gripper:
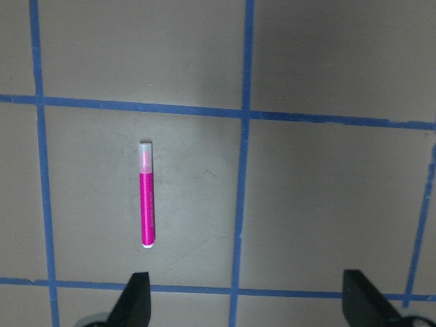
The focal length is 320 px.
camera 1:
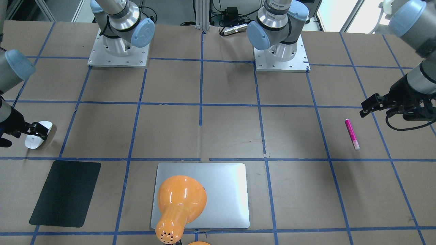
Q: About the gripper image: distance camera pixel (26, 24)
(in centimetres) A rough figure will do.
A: 35cm.
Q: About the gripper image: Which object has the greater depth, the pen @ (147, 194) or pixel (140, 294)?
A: The pen @ (147, 194).
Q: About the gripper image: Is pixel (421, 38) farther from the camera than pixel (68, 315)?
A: No.
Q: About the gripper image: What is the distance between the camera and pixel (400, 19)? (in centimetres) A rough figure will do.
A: 36cm.
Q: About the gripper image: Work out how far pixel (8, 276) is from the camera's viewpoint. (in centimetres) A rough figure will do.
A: 42cm.
